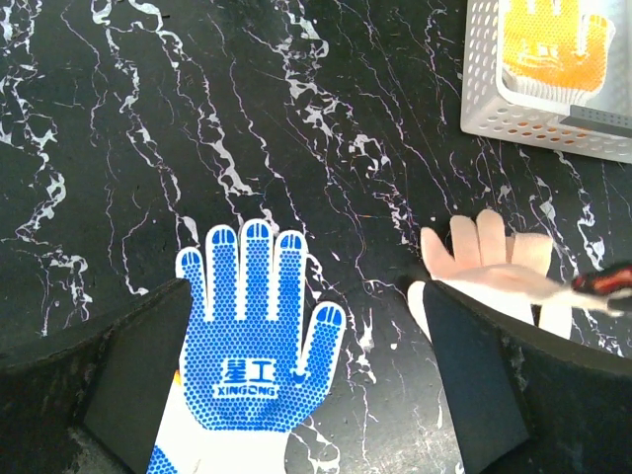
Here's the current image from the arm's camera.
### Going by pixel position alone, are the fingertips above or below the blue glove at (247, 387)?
Above.

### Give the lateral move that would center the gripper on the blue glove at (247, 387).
5.0 cm left.

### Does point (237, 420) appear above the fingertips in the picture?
No.

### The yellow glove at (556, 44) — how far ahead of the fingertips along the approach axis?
About 34.1 cm.

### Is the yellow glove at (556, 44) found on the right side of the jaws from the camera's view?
Yes.

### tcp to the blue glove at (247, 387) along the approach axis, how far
About 3.0 cm.

